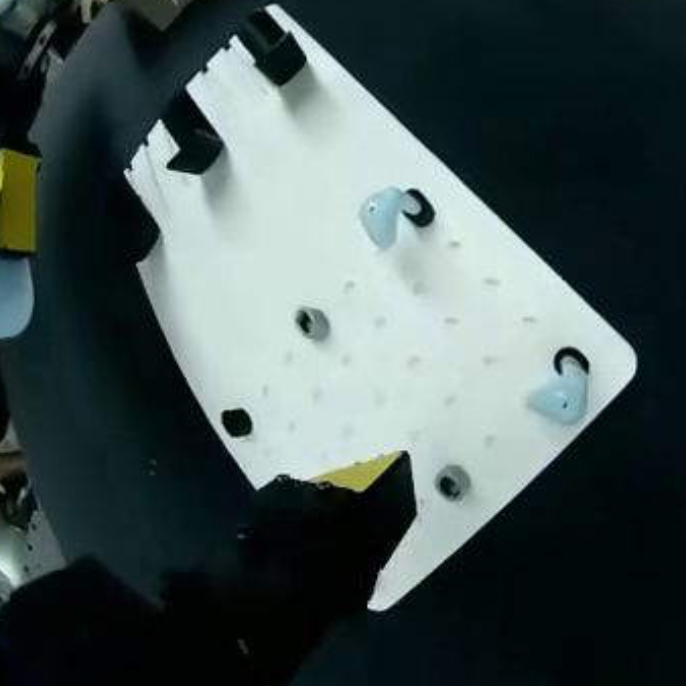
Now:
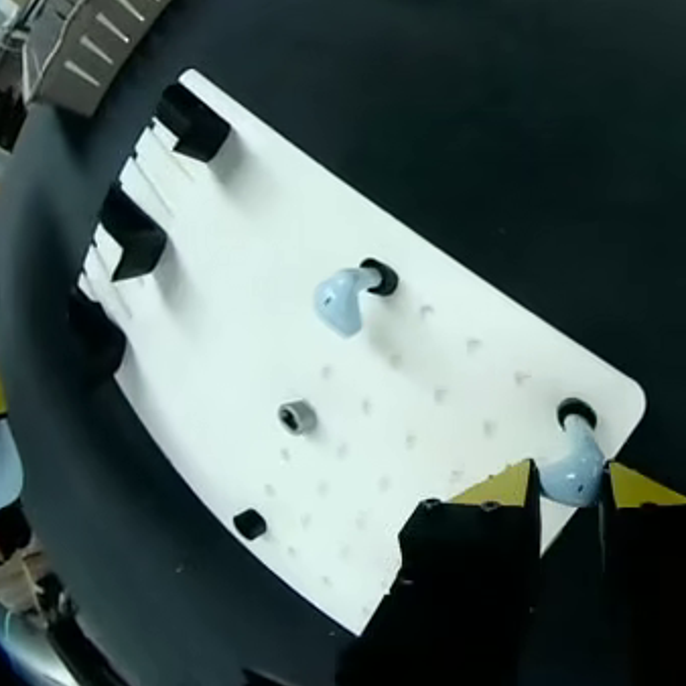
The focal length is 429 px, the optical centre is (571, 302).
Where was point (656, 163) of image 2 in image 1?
[681, 160]
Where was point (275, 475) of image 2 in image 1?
[274, 377]
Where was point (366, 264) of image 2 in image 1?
[409, 192]
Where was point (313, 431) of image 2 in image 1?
[323, 339]
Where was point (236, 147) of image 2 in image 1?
[309, 77]
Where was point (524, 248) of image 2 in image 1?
[552, 210]
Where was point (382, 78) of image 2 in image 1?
[452, 44]
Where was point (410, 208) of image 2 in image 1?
[458, 158]
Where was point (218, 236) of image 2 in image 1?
[273, 151]
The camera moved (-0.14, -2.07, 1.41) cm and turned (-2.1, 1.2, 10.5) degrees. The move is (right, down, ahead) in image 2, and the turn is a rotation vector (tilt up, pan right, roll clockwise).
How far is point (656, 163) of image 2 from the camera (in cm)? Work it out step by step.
In image 1: (681, 160)
Lens distortion: too large to triangulate
Depth ≈ 15.6 cm
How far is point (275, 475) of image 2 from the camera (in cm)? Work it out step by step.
In image 1: (274, 377)
Lens distortion: too large to triangulate
Depth ≈ 12.9 cm
